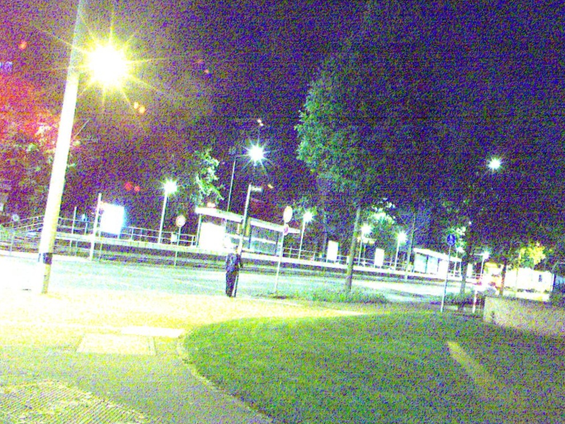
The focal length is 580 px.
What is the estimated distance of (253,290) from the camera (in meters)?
25.7

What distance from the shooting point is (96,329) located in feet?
30.6

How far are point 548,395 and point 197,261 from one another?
4108 centimetres

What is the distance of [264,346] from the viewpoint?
7792 millimetres

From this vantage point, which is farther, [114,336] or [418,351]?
[114,336]

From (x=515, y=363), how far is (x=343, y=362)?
1920mm

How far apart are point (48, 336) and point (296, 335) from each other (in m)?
3.43

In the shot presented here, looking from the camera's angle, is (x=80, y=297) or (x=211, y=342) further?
(x=80, y=297)

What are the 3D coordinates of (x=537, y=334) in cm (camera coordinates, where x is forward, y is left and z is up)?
(741, -344, -157)

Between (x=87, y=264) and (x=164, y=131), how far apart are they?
31780 mm

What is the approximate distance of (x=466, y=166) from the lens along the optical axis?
35.3m

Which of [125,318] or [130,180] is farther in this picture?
[130,180]

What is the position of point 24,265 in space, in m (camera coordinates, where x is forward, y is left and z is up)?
(22.44, 9.52, -1.96)

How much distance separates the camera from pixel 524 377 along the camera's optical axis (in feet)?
18.7

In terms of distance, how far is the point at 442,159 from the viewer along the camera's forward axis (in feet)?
77.8

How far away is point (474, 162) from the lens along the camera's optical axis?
118 feet

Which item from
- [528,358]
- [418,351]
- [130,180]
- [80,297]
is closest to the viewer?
[528,358]

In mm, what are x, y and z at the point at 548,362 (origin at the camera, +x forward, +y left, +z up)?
(6027, -2939, -1584)

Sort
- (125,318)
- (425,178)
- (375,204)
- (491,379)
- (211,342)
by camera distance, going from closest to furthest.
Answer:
(491,379) → (211,342) → (125,318) → (425,178) → (375,204)

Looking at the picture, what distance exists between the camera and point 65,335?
27.8ft

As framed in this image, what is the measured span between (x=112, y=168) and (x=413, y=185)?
56.1 metres

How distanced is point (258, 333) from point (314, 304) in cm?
1117

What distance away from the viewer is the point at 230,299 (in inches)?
718
